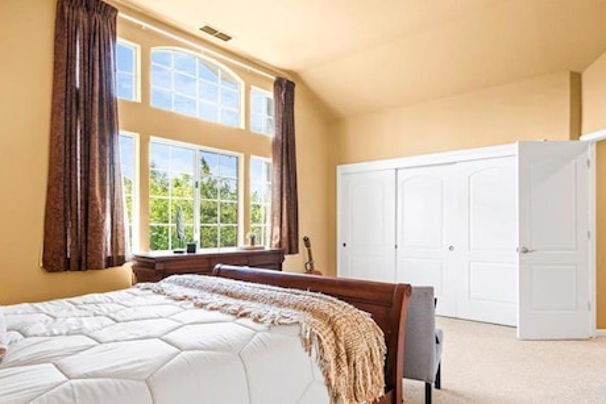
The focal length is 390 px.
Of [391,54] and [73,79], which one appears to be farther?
[391,54]

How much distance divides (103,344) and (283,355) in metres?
0.62

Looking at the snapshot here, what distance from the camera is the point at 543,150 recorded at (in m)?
3.98

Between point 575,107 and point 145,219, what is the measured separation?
15.7ft

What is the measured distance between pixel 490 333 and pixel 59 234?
13.9 feet

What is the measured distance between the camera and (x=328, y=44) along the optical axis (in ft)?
15.3

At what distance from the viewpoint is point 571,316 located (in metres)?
3.77

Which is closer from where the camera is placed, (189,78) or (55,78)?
(55,78)

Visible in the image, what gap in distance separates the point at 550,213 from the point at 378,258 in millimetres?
2322

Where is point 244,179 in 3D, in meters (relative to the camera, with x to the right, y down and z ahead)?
(-0.75, -0.28, 5.11)

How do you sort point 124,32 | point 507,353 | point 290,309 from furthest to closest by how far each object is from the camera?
point 124,32 → point 507,353 → point 290,309

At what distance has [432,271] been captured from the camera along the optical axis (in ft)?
16.4

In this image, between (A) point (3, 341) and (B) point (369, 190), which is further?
(B) point (369, 190)

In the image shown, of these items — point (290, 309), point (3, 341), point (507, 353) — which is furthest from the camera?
point (507, 353)

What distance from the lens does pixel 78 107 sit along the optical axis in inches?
137

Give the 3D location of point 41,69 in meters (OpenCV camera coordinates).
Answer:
(-2.15, -1.09, 3.39)

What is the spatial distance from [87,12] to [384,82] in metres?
3.37

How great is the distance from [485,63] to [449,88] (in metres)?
0.59

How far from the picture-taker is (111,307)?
1.94m

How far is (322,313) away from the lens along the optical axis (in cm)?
165

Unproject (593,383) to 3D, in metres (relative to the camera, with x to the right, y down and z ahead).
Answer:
(2.11, 1.32, 2.60)

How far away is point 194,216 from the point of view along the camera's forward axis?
4.55 metres

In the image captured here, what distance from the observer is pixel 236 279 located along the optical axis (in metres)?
2.65
